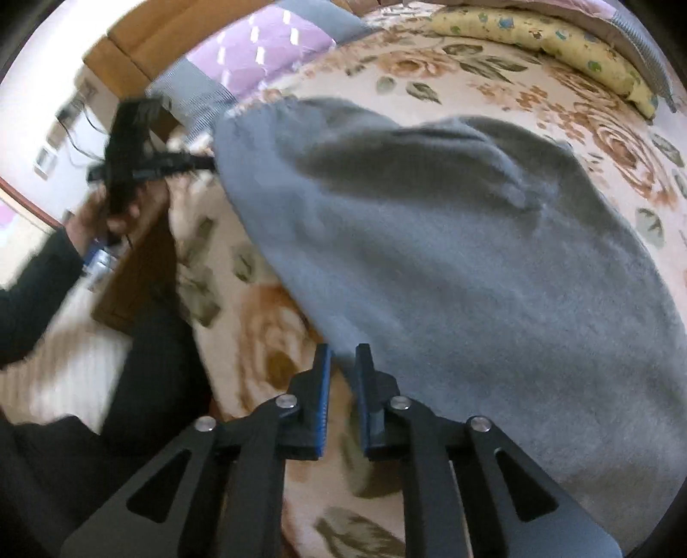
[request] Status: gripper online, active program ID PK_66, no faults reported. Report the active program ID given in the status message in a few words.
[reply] Program ID PK_66
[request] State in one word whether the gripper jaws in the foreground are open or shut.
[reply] Open
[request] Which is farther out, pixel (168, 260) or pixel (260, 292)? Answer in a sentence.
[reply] Comparing how far pixel (168, 260) and pixel (260, 292) are from the camera, the farther is pixel (168, 260).
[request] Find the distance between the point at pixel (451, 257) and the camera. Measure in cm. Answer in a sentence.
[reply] The point at pixel (451, 257) is at a depth of 15.1 cm.
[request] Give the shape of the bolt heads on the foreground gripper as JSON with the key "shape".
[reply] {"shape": "round"}
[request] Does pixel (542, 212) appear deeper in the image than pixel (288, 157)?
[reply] no
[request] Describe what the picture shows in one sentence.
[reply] A grey piece of fabric lies on a bed with a floral cover, with a dark gripper in the foreground and a person's hand holding another dark gripper device at the left.
